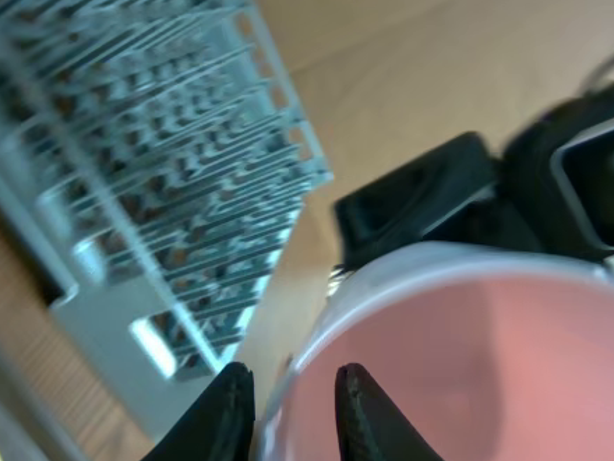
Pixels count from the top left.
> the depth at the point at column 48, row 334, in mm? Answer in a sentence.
It's about 329 mm away.
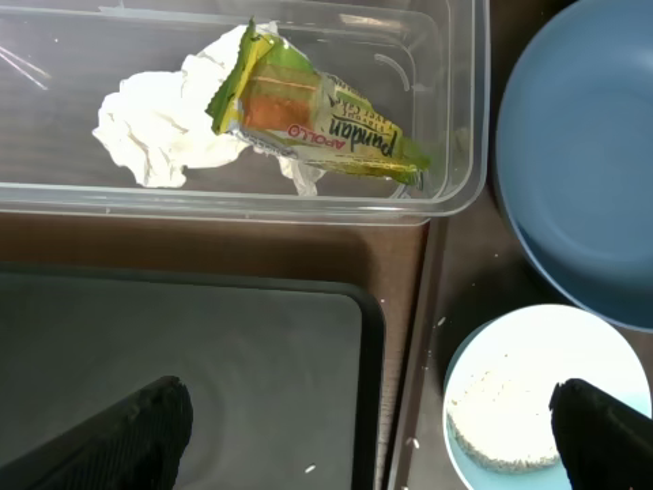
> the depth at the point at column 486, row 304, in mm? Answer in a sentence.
It's about 282 mm away.
